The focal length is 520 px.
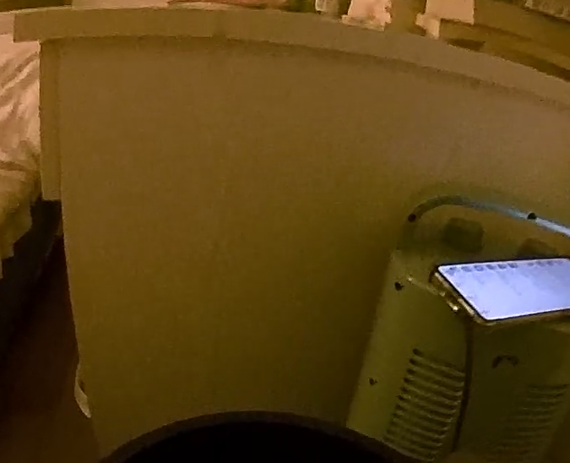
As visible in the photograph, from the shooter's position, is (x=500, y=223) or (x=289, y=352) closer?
(x=500, y=223)

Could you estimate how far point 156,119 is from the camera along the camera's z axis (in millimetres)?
437

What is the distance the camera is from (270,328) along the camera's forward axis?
0.542 m

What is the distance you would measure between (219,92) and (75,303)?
262mm

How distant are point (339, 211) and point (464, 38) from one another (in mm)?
213

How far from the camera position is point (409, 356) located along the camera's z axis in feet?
1.332

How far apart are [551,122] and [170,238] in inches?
15.43

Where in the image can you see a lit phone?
(525, 289)

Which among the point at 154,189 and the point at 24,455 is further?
the point at 24,455

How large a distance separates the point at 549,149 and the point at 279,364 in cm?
37.5

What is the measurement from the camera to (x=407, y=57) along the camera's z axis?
1.403 feet

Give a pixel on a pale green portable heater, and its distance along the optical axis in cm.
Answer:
(470, 362), 33.6 cm

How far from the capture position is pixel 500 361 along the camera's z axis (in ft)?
1.215

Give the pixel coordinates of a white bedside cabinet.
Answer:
(301, 193)

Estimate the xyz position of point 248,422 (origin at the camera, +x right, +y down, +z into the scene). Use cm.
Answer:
(-2.7, 13.5, 35.3)

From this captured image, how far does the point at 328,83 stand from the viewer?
43.8cm

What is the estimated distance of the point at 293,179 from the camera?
0.474m

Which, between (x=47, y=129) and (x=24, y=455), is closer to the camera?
(x=47, y=129)

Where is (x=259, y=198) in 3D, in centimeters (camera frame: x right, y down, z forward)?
(-2.3, -3.0, 48.0)

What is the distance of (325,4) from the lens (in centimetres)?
84.6
